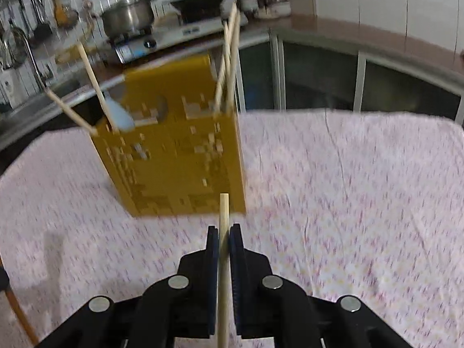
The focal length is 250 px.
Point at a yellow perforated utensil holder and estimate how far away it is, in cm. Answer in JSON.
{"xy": [171, 166], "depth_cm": 26.0}
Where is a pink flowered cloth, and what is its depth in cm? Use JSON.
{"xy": [387, 210], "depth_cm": 25.6}
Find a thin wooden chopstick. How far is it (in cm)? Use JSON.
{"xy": [109, 116], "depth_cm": 26.9}
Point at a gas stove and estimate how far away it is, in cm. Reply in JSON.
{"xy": [125, 51], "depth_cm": 88.0}
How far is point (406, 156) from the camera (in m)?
0.32
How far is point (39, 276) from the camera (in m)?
0.25
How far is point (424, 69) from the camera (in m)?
0.67
